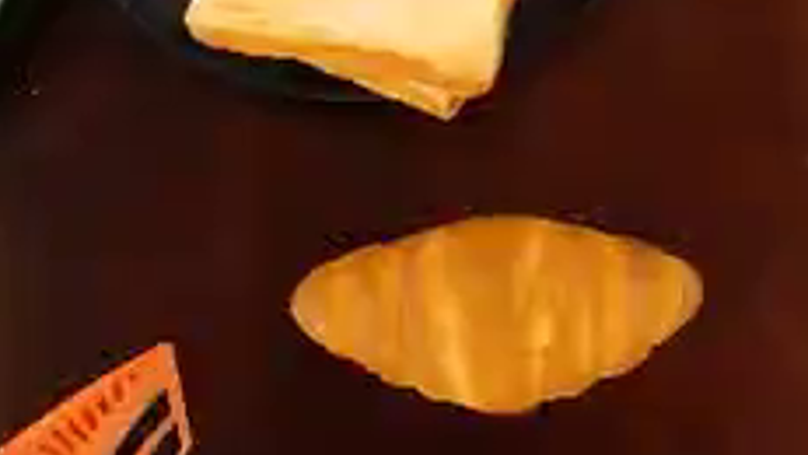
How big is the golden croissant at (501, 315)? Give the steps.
Actual size ≈ 14.0 cm
Edges: (295, 315), (694, 315)
Size in pixels = 694 − 295 = 399 px
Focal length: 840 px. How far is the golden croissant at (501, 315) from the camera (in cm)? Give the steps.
Distance from the camera = focal length × actual size ÷ size in pixels = 840 × 14.0 ÷ 399 = 29.5 cm
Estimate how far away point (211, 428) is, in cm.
30.9
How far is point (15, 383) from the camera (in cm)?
31.2
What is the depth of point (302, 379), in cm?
31.2
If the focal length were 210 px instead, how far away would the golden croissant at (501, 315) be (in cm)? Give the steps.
Distance from the camera = focal length × actual size ÷ size in pixels = 210 × 14.0 ÷ 399 = 7.4 cm
